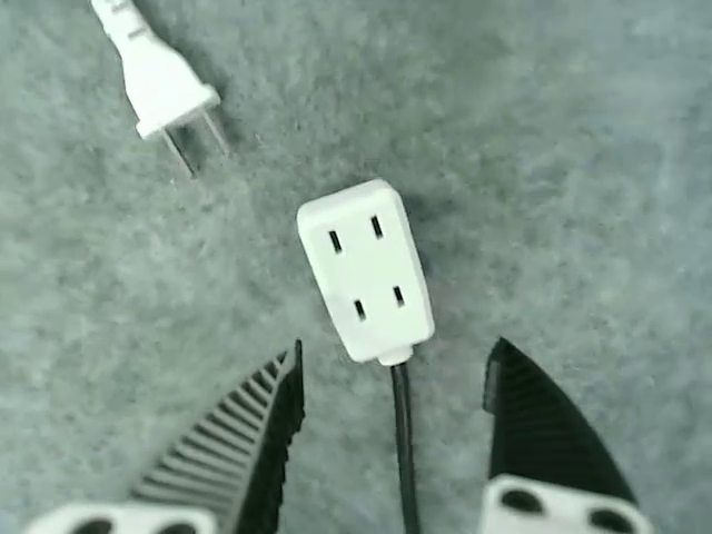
physical length of the white outlet socket	5cm
breadth of the white outlet socket	3cm
range the white outlet socket at (364, 274) to the loose two-prong plug at (165, 96)	7cm
